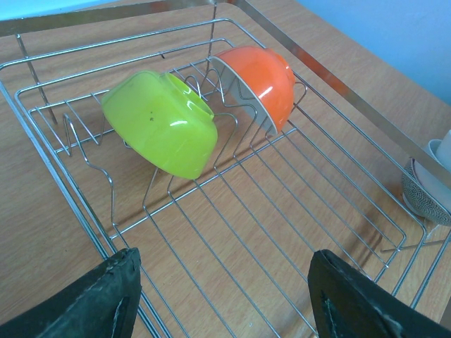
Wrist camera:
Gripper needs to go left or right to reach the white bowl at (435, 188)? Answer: right
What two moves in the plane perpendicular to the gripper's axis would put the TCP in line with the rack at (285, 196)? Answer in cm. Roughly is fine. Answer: 7 right / 11 down
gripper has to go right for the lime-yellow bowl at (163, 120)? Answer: No
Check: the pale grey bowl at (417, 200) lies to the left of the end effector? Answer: No
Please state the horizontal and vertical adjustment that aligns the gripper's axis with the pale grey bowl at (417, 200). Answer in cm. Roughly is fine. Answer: 25 right / 13 down
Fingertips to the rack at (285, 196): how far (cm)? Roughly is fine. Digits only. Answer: 26
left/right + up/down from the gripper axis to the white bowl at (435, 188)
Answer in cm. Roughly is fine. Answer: 26 right / 10 down
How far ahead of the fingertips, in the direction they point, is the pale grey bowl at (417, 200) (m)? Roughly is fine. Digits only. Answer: 0.24
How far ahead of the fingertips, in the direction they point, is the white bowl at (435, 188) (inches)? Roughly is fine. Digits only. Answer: 9
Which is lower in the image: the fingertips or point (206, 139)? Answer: The fingertips
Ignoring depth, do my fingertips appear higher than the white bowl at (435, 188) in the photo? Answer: No
